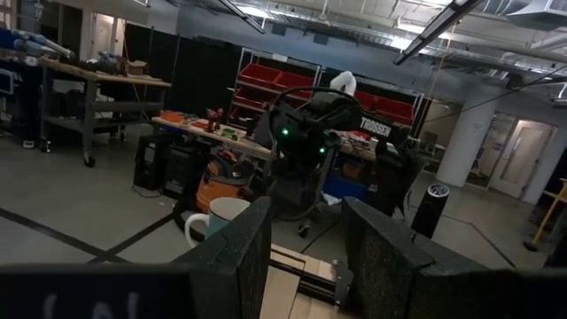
Which way, and how far, should the hand shift sideways to be centered on the mug (cm)? No need to be exact.

Left: 12 cm

If we only count the gripper's forward direction, how far is the mug from the fingertips (cm)? No need to be exact.

37 cm

